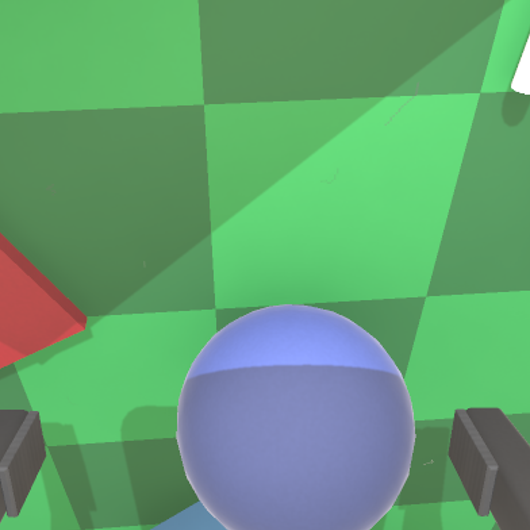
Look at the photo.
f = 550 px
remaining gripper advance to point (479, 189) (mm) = 6
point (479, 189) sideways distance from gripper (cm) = 4.2 to the right
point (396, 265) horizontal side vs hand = right
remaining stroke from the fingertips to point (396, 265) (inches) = 0.4
